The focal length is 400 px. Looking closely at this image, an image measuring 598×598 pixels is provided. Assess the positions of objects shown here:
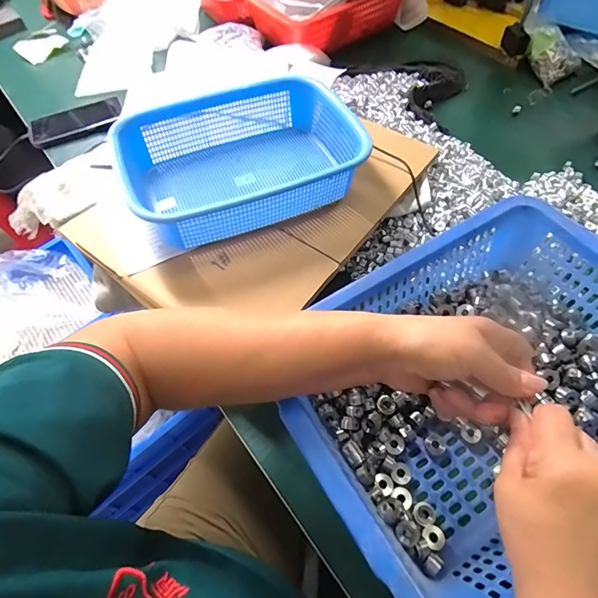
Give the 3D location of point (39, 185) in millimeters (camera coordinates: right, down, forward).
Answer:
(-388, -170, 593)

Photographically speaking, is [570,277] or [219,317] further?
[570,277]

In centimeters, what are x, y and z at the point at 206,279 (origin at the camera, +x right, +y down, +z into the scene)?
(-10.3, -2.2, 44.5)

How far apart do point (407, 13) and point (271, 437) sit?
85.8 centimetres

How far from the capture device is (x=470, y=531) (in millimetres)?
363

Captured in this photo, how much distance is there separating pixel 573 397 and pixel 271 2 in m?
0.827

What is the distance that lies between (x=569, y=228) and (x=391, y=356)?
271 millimetres

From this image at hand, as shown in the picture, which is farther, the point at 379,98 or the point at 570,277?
the point at 379,98

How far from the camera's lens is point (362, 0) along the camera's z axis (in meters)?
0.721

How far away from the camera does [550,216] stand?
0.419 meters

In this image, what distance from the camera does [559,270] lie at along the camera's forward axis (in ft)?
1.418

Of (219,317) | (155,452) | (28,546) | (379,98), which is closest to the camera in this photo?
(28,546)

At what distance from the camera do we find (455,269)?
454 mm

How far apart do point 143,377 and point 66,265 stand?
0.863 metres

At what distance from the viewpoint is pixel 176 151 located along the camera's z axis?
1.792 ft

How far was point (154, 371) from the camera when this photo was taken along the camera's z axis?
28.9 cm

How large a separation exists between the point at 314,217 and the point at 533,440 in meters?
0.341

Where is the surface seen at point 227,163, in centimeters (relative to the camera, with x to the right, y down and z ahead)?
(-9.8, -18.5, 54.2)

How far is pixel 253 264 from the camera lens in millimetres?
456

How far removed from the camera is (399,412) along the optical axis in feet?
1.357

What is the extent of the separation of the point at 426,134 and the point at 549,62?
11.53 inches

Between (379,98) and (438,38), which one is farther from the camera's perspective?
(438,38)

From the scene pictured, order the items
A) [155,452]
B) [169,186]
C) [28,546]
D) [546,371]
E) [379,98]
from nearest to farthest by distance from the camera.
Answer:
1. [28,546]
2. [546,371]
3. [169,186]
4. [379,98]
5. [155,452]
